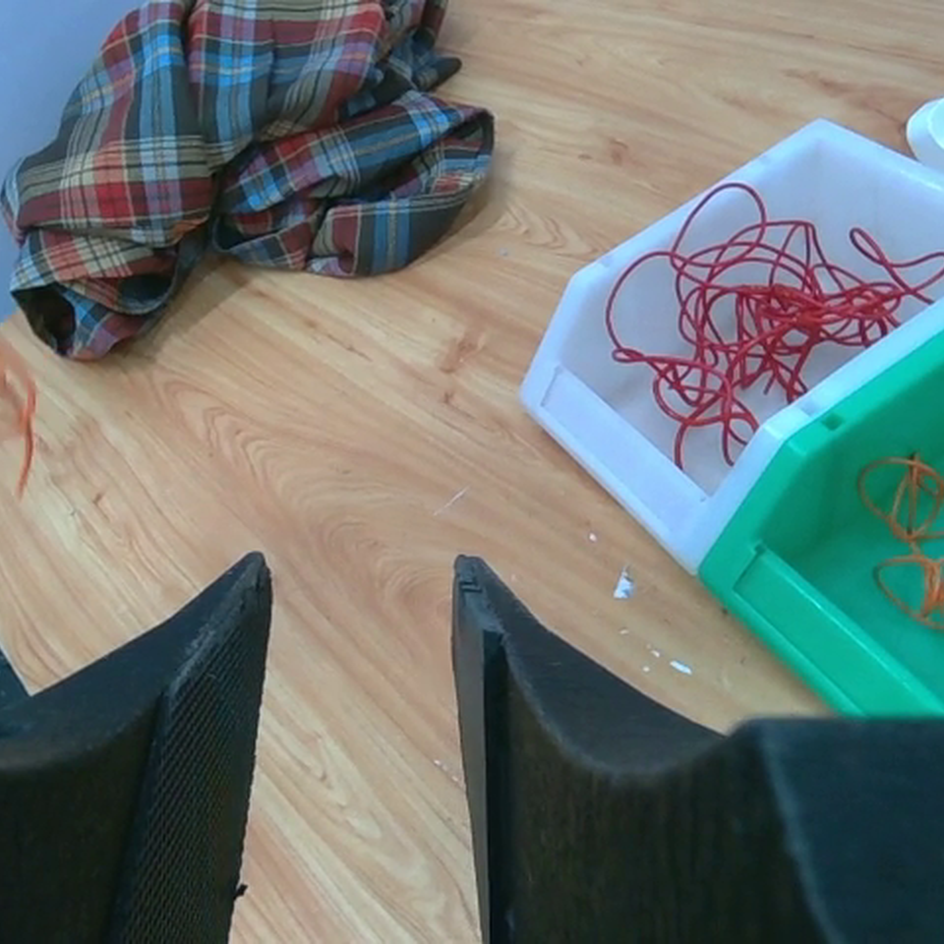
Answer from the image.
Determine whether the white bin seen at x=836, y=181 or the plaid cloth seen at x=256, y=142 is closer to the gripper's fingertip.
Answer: The white bin.
